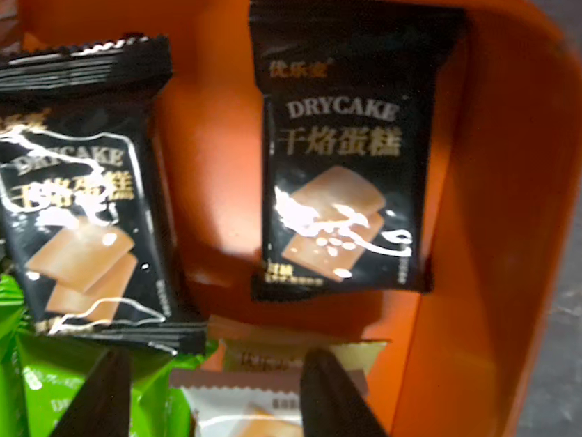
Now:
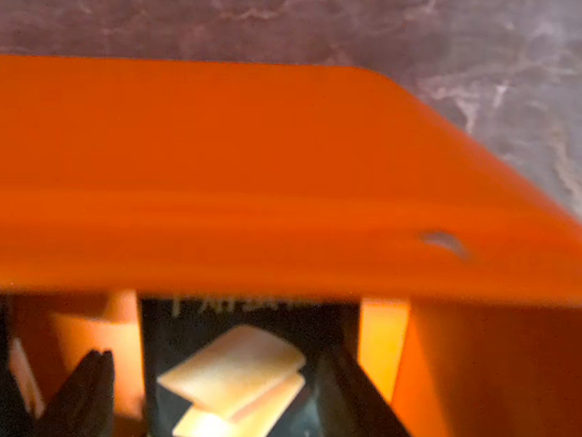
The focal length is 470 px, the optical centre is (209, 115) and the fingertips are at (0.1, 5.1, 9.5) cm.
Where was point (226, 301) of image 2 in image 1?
[326, 146]
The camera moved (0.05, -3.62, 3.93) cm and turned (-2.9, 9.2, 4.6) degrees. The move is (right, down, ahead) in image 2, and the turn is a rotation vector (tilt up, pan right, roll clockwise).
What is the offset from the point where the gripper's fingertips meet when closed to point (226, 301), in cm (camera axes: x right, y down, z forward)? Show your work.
Match in image 1: (326, 146)
Lens distortion: small
Corrected for the turn = (326, 146) rotated by (2.9, -9.2, -4.6) degrees = (249, 115)
Disparity in y = 115 - 301 = -186 px
Pixels from centre = 115 - 115 = 0 px
Depth = (focal length · move down - pixels from centre · move ahead) / disparity = (470 · (-3.62) - 0 · 3.93) / (-186) = (-1701.4 - 0) / (-186) = -1701.4 / (-186) = 9.1 cm
Right of the camera ≈ 0.3 cm
Down from the camera ≈ 3.4 cm
Offset = (right, down, depth) - fingertips = (0.3, 3.4, 9.1) - (0.1, 5.1, 9.5) = (0.2, -1.7, -0.4) cm
Between the fingers? maybe
